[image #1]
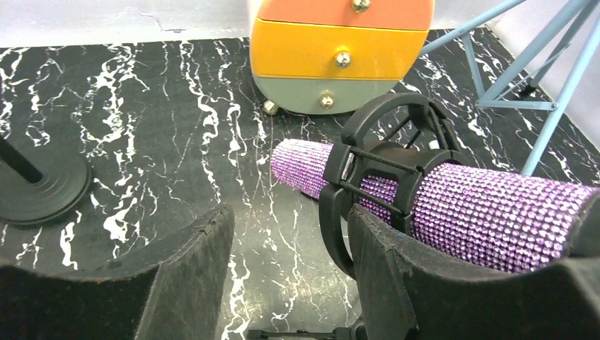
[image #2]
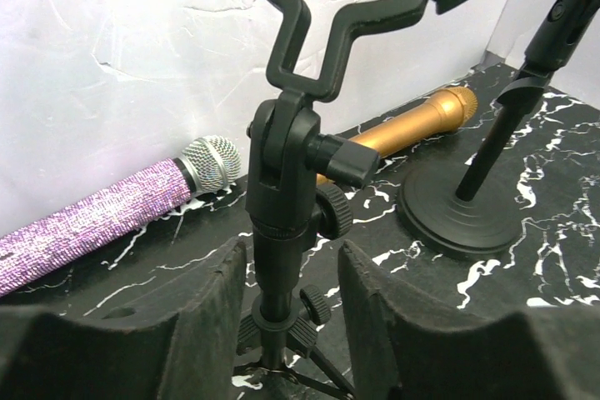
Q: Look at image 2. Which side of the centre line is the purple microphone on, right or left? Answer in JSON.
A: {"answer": "left"}
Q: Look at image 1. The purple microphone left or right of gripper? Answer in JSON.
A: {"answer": "right"}
